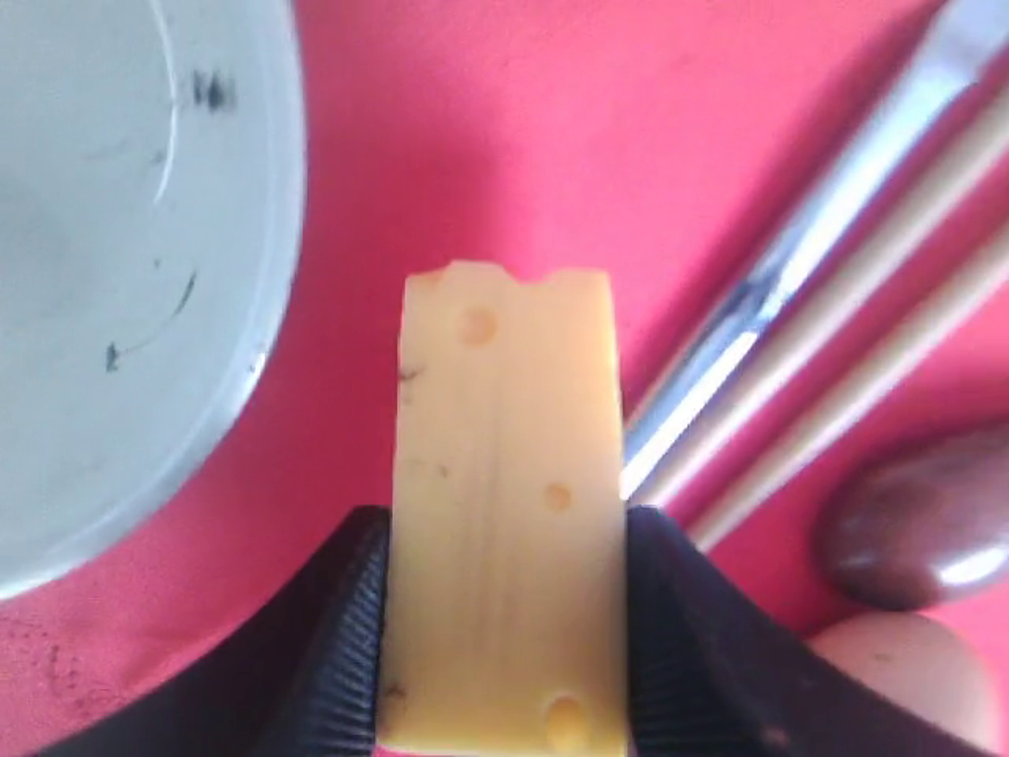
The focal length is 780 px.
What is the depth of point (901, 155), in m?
0.132
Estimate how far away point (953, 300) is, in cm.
14.2
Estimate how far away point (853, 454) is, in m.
0.159
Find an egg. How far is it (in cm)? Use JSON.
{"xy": [905, 655], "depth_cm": 15.2}
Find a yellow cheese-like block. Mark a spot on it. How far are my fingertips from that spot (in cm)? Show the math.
Where the fingertips would meet: pixel (511, 566), depth ≈ 12.0 cm
Yellow cheese-like block: pixel (502, 645), depth ≈ 9.9 cm
Ahead = object depth - fingertip depth = 9.9 - 12.0 = -2.1 cm
Right of the fingertips ≈ -0.1 cm
Down from the fingertips ≈ 0.4 cm
Distance = √(ahead² + right² + down²) = √((-2.1)² + (-0.1)² + 0.4²) = 2.1 cm
